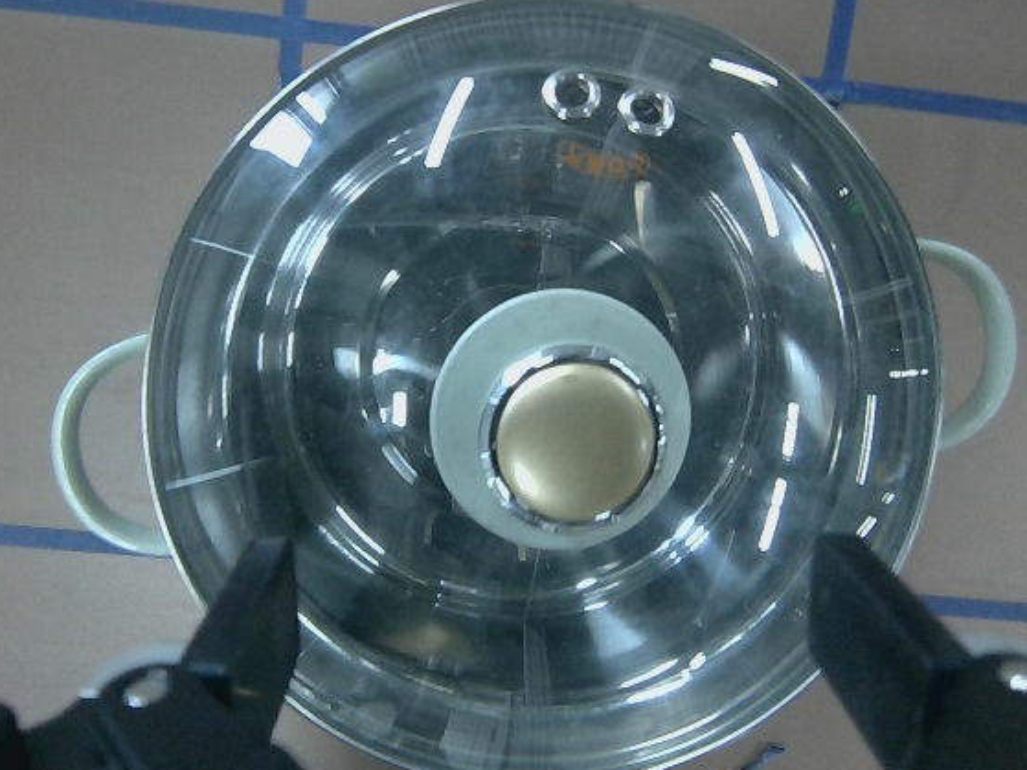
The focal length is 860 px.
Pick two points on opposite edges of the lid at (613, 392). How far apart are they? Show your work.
Real size ~ 23.7 cm
Endpoints: (146, 392), (937, 392)
Size in the image = 937 - 146 = 791 px
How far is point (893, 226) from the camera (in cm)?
25.1
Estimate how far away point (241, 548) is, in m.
0.269
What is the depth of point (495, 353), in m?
0.218
